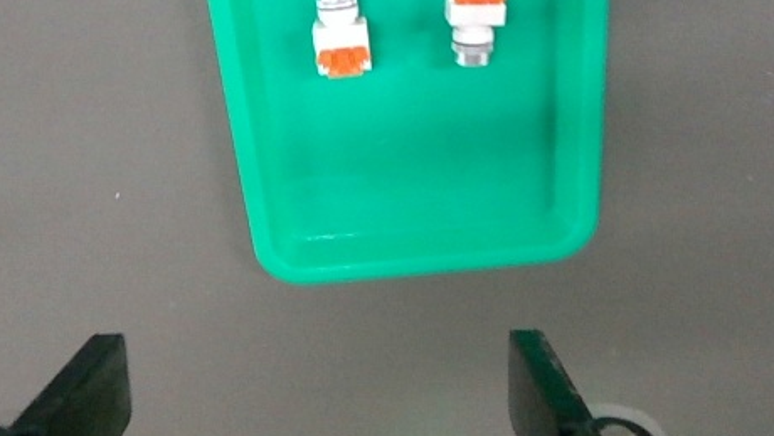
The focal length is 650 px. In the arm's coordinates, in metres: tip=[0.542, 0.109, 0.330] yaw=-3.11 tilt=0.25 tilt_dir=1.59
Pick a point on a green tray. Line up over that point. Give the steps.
Green tray: pixel (426, 164)
Spot straight below the gripper: (347, 72)
Error right in the picture ≈ 0.058 m
Error up in the picture ≈ -0.082 m
Picture right, in the arm's axes = (cos(yaw), sin(yaw)) = (cos(-3.11), sin(-3.11)) = (-1.000, -0.032)
Picture up, in the arm's axes = (-sin(yaw), cos(yaw)) = (0.032, -1.000)
Move = error right * picture right + error up * picture up = 0.058 * (-1.000, -0.032) + (-0.082) * (0.032, -1.000) = (-0.061, 0.080) m
New position = tip + move = (0.542, 0.109) + (-0.061, 0.080) = (0.481, 0.189) m
Distance to move = sqrt((-0.061)^2 + 0.080^2) = 0.101 m
Lined up before moving (within 0.02 m)? 0.101 >= 0.02, so no
